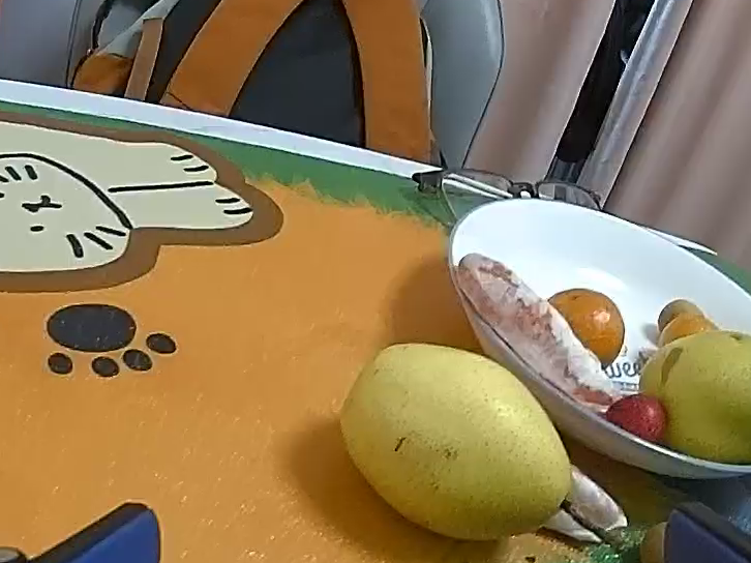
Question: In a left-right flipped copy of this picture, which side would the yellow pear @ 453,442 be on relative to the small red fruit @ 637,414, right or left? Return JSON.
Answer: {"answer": "right"}

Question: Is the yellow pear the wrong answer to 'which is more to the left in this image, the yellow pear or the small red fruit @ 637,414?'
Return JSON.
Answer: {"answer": "no"}

